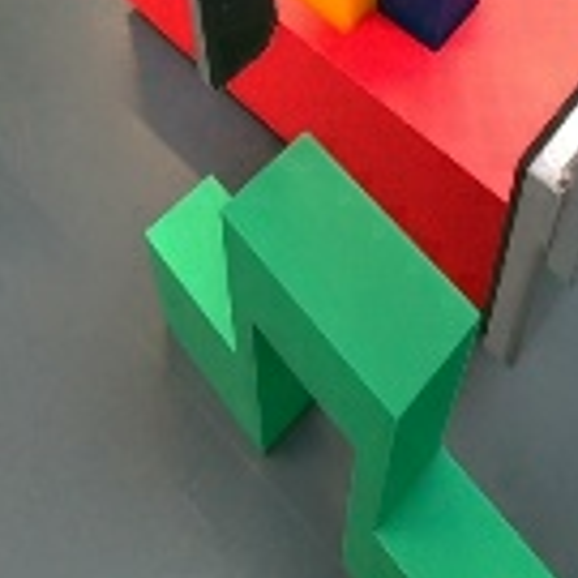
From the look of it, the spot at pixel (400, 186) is 26.5 centimetres from the camera.
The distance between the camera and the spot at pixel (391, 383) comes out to 14.8 centimetres.
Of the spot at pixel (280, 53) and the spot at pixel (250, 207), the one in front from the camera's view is the spot at pixel (250, 207).
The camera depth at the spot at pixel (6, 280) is 28.4 centimetres.
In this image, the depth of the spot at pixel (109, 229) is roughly 29.4 centimetres.
